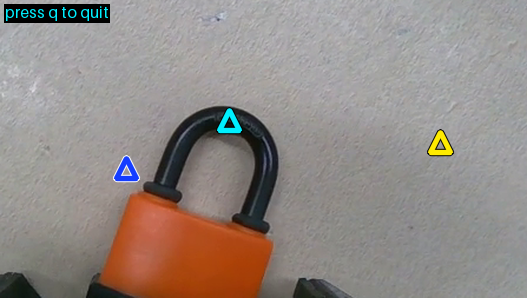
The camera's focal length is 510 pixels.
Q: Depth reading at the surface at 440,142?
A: 16.4cm.
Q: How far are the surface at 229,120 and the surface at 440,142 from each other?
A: 6.6cm.
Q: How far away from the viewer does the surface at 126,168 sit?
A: 14.5cm.
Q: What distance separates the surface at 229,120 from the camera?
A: 14.1cm.
